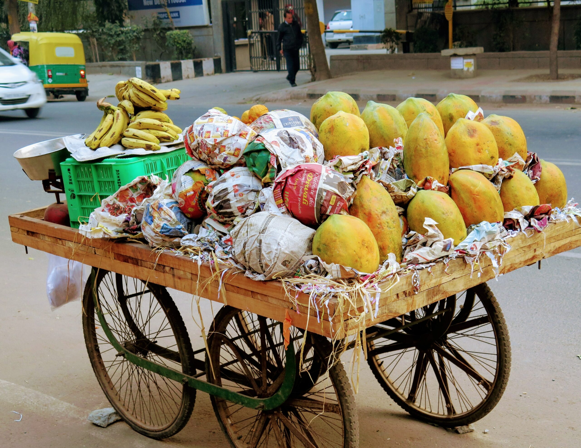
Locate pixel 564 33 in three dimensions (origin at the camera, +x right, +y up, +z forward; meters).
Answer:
(7.71, 5.38, 16.95)

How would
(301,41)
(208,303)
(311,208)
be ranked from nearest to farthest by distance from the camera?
(311,208)
(208,303)
(301,41)

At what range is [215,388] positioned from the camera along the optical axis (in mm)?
2443

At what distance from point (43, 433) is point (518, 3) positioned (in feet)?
58.9

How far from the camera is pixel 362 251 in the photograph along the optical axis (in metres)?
1.90

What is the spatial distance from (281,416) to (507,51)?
57.6ft

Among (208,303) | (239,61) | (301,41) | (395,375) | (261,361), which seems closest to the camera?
(261,361)

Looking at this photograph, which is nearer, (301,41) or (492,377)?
(492,377)

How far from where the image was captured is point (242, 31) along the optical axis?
73.1 feet

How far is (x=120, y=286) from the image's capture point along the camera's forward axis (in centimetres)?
305

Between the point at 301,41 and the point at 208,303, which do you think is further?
the point at 301,41

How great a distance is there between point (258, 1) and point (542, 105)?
520 inches

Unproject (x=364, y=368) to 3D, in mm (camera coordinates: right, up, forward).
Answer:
(423, -825, 3439)

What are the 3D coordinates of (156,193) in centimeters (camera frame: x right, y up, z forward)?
(-57, 13, 255)

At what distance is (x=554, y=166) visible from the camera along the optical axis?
8.48 ft

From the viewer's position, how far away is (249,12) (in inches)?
851

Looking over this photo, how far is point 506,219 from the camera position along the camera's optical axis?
7.57 ft

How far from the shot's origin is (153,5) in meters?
23.5

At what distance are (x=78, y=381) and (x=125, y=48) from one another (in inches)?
840

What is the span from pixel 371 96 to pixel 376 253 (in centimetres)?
1184

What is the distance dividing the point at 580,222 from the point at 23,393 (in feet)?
9.54

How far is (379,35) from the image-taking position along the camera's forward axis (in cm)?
2341

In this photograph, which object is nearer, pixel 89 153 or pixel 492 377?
pixel 89 153
